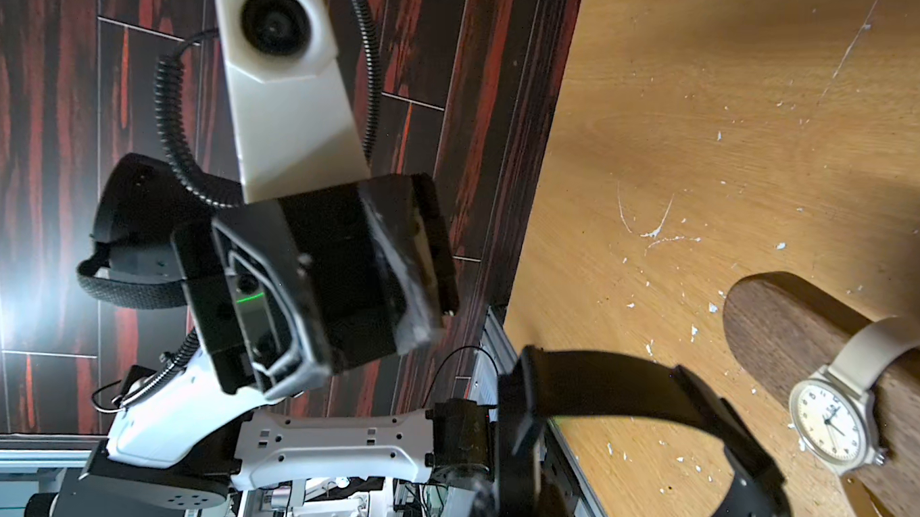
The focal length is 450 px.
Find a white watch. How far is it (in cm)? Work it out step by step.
Location: (831, 399)
Edge pixels: (822, 461), (884, 319)
Size in the image = sqrt((884 - 822)^2 + (461 - 319)^2) = 155 px
True size: about 5.6 cm
Depth = focal length * true size / size in the image = 450 * 5.6 / 155 = 16.3 cm
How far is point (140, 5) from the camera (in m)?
0.582
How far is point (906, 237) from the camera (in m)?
0.235
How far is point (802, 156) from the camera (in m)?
0.296
